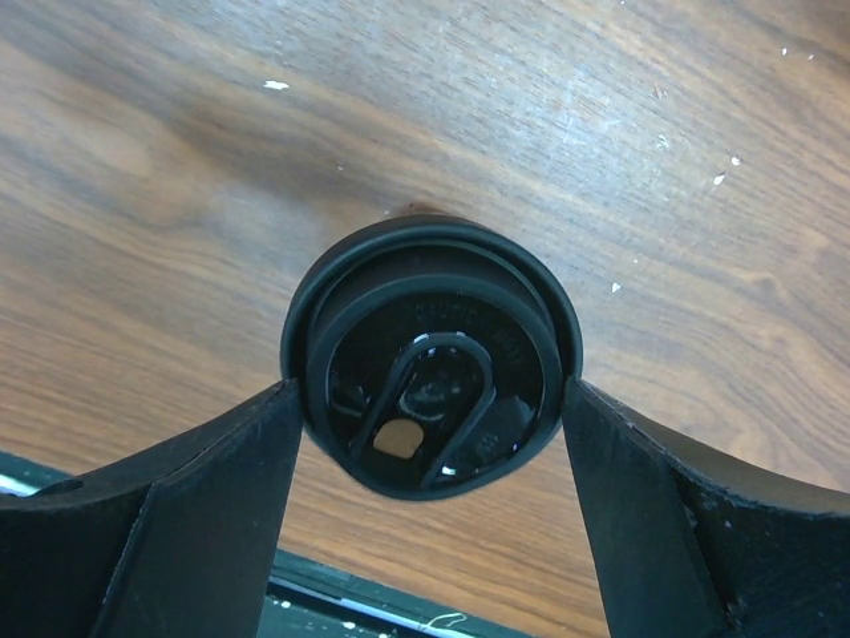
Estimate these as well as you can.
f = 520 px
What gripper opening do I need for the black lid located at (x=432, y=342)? I'd estimate 3.2 inches.
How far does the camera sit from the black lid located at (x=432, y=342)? The black lid located at (x=432, y=342) sits about 5.6 inches away.
